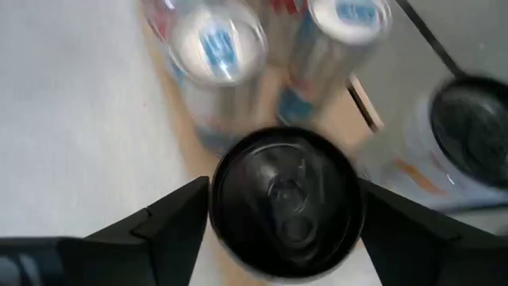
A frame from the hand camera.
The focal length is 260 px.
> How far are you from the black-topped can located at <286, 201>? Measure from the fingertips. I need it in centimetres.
1.8 centimetres
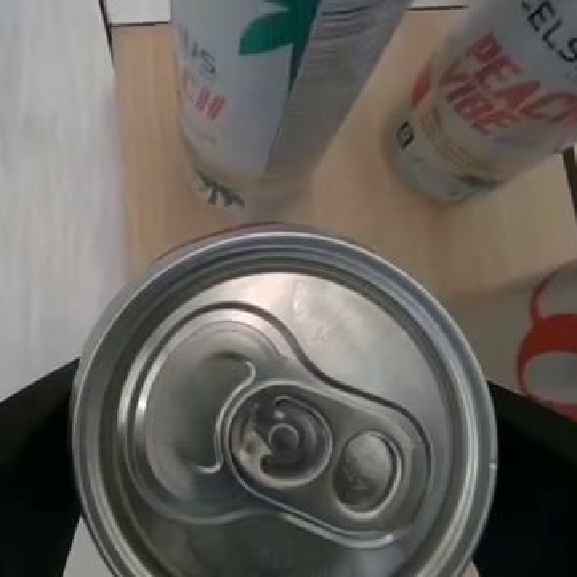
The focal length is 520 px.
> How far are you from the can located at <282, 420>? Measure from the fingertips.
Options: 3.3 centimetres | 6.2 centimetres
3.3 centimetres
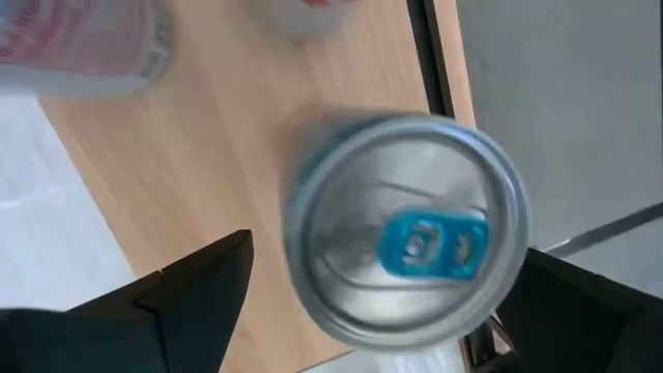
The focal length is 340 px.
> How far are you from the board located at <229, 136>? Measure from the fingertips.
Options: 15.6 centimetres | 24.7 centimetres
15.6 centimetres
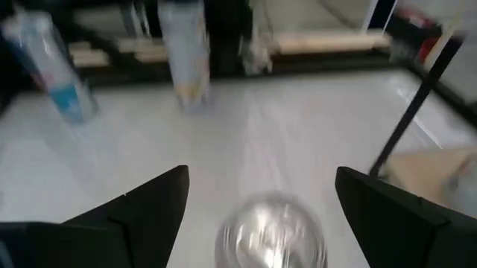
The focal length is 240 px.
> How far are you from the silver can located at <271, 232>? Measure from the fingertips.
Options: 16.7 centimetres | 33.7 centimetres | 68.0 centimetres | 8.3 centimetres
16.7 centimetres
